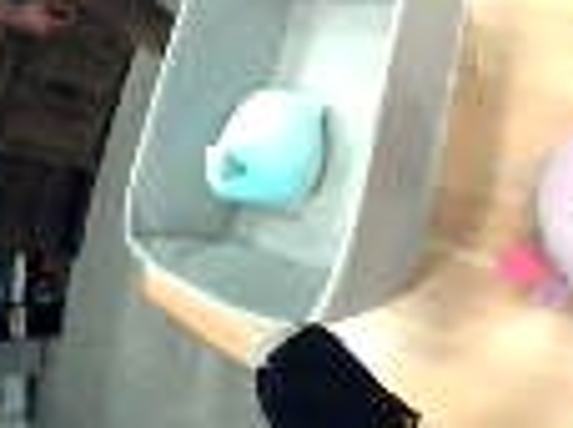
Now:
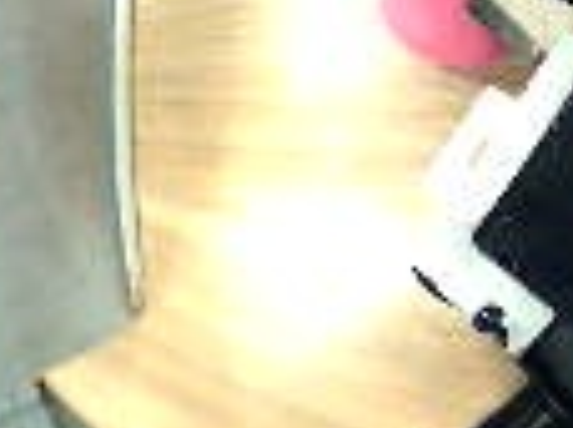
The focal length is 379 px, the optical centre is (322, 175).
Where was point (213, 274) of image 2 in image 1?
[462, 273]
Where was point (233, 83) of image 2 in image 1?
[491, 201]
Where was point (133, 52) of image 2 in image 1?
[437, 176]
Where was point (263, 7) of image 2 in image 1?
[508, 178]
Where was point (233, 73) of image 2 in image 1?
[491, 197]
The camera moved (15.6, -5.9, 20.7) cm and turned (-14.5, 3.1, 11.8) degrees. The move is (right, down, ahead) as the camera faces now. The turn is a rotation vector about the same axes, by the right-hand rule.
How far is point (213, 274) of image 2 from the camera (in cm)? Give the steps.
Match in image 1: (462, 273)
Lens distortion: too large to triangulate
Depth by eye ≈ 13.7 cm
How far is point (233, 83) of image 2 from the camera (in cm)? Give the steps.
Match in image 1: (491, 201)
Lens distortion: too large to triangulate
Depth by eye ≈ 11.9 cm
